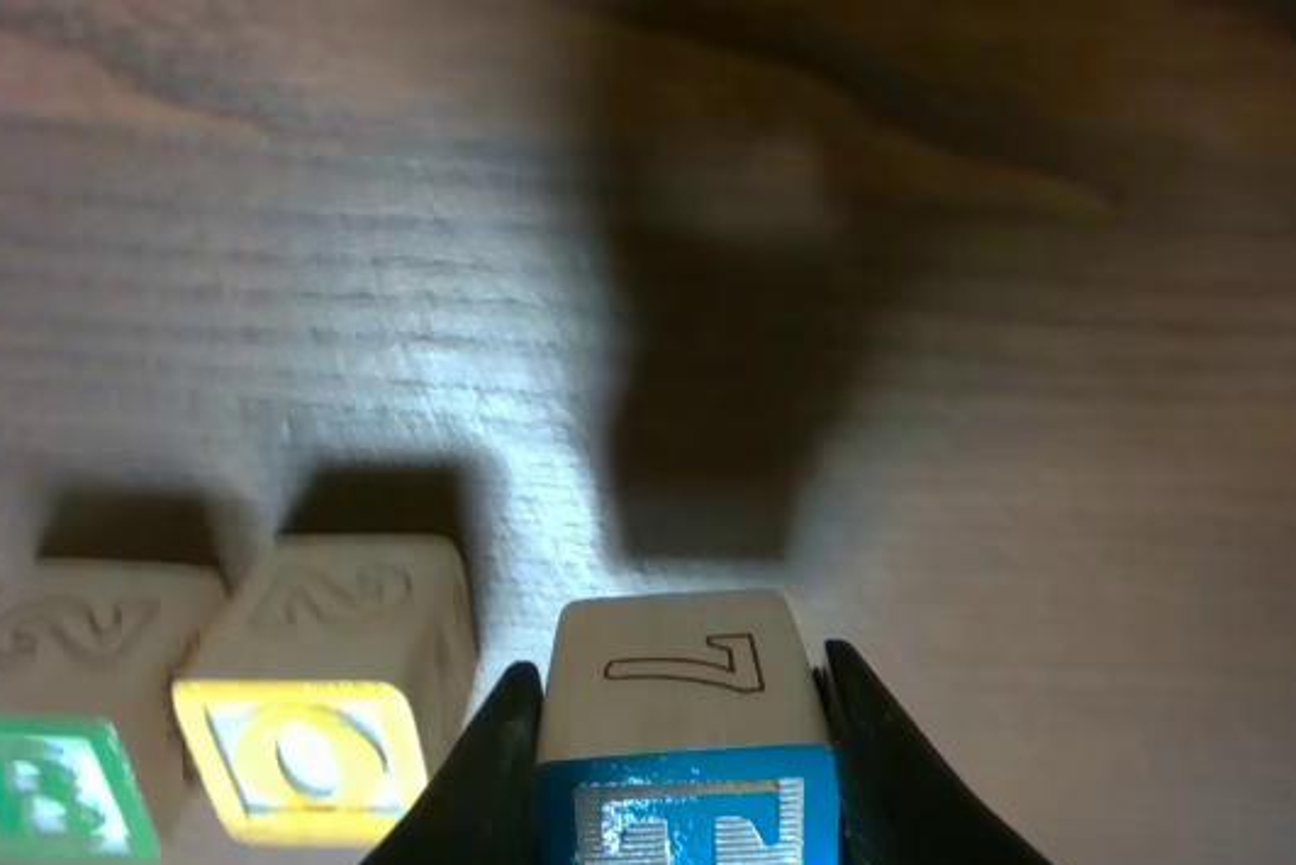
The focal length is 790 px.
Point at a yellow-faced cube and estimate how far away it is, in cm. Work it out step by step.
Position in the image: (322, 685)
Edges: (174, 690), (468, 690)
Size in the image = 468 - 174 = 294 px
Real size ≈ 3.9 cm
Depth = focal length * real size / size in the image = 790 * 3.9 / 294 = 10.5 cm
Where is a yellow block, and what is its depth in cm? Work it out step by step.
Position in the image: (308, 754)
Edges: (196, 762), (422, 762)
Size in the image = 422 - 196 = 226 px
Real size ≈ 3.0 cm
Depth = focal length * real size / size in the image = 790 * 3.0 / 226 = 10.5 cm
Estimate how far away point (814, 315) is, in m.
0.10
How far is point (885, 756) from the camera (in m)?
0.07
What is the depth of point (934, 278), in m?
0.10
